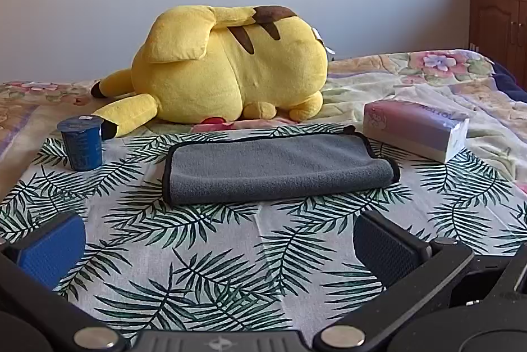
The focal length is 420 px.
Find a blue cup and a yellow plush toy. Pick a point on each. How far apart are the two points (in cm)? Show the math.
Blue cup: at (81, 142), depth: about 56.5 cm
Yellow plush toy: at (230, 80), depth: about 78.4 cm
Offset in the image plane: about 23.7 cm
Depth offset = 78.4 - 56.5 = 21.9 cm
Straight-line distance = sqrt(offset in the image plane^2 + depth offset^2) = sqrt(23.7^2 + 21.9^2) = 32.3 cm
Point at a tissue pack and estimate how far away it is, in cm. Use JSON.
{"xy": [415, 128], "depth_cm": 57.4}
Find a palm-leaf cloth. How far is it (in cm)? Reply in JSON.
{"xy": [219, 269], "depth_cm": 37.6}
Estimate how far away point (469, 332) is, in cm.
5.5
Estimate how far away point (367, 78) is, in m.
1.020
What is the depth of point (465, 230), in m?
0.396
